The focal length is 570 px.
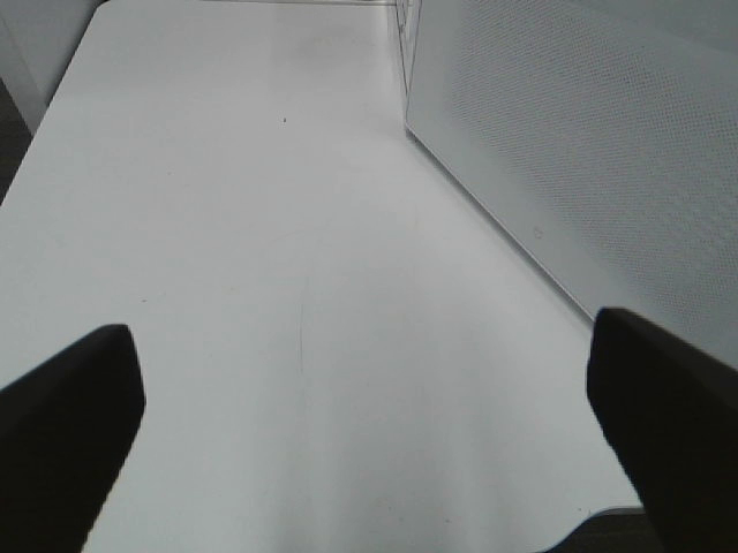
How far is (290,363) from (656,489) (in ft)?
1.03

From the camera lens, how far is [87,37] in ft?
2.02

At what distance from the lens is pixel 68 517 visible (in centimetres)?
9.3

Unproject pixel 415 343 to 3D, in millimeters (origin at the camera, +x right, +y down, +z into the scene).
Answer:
(35, 67, 410)

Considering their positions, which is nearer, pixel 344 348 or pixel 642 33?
pixel 642 33

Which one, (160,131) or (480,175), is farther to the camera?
(160,131)

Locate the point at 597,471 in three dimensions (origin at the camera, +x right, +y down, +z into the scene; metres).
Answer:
(0.145, 0.139, 0.362)

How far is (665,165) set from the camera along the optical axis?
0.30 meters

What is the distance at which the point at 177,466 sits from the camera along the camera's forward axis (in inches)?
13.74

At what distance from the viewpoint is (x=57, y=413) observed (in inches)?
3.53

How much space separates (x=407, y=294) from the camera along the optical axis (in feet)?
1.43

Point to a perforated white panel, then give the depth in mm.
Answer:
(577,150), 355 mm

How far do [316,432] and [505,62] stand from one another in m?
0.27

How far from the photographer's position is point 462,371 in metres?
0.40

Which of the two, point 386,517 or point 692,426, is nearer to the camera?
point 692,426

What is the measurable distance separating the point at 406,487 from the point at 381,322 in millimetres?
117

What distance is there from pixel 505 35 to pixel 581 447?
0.27m

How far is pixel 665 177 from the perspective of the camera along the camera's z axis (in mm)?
306
